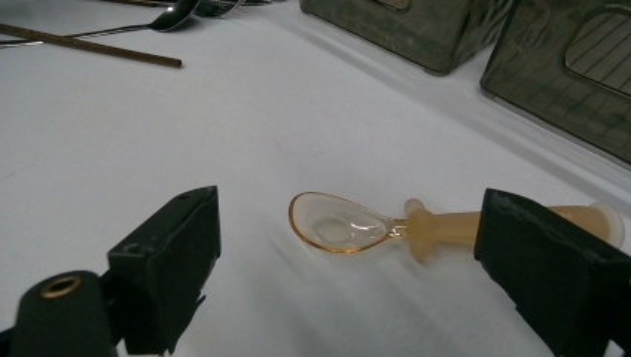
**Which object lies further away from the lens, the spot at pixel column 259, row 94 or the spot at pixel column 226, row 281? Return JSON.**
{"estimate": "spot at pixel column 259, row 94"}

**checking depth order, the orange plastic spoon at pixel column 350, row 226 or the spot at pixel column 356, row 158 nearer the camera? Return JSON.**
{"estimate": "orange plastic spoon at pixel column 350, row 226"}

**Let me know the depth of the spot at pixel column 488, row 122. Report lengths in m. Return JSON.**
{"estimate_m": 0.184}

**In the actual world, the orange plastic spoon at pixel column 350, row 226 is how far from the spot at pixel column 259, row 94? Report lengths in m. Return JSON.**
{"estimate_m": 0.113}

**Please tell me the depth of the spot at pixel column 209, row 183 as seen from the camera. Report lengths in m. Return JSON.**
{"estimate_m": 0.164}

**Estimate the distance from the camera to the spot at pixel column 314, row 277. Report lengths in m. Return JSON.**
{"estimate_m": 0.131}

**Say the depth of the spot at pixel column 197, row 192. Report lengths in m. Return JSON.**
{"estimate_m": 0.084}

